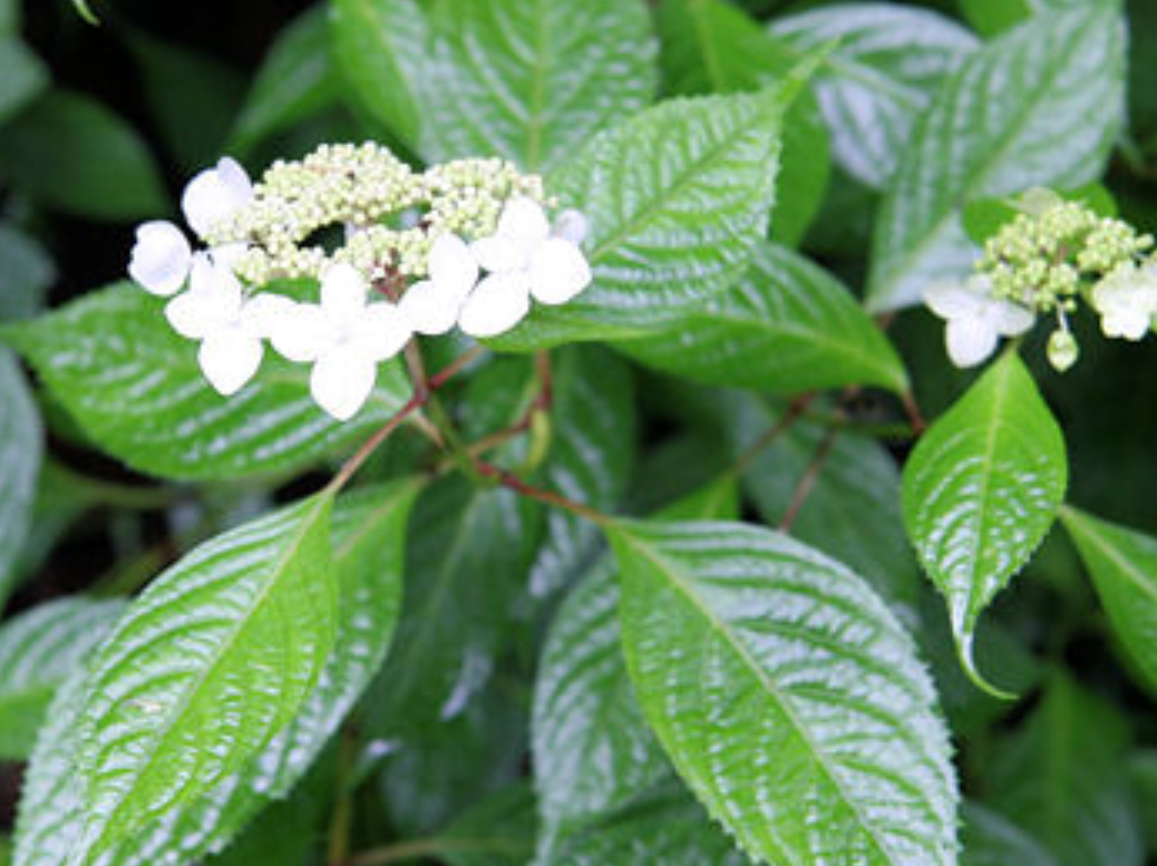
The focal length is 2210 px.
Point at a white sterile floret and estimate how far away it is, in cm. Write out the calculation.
Location: (336, 339)
Edge pixels: (272, 295), (372, 386)
Size in the image = sqrt((372 - 272)^2 + (386 - 295)^2) = 135 px
True size ≈ 2.3 cm
Distance = focal length * true size / size in the image = 2210 * 2.3 / 135 = 37.7 cm
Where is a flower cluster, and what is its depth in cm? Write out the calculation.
Location: (356, 262)
Edge pixels: (138, 282), (583, 235)
Size in the image = sqrt((583 - 138)^2 + (282 - 235)^2) = 447 px
True size ≈ 7.8 cm
Distance = focal length * true size / size in the image = 2210 * 7.8 / 447 = 38.6 cm
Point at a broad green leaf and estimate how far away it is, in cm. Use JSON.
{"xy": [259, 774], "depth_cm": 43.0}
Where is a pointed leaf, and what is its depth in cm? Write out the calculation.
Location: (984, 493)
Edge pixels: (964, 670), (1011, 352)
Size in the image = sqrt((1011 - 964)^2 + (670 - 352)^2) = 321 px
True size ≈ 5.8 cm
Distance = focal length * true size / size in the image = 2210 * 5.8 / 321 = 39.9 cm
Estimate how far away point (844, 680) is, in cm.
41.4
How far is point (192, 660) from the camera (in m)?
0.389
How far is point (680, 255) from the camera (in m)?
0.402
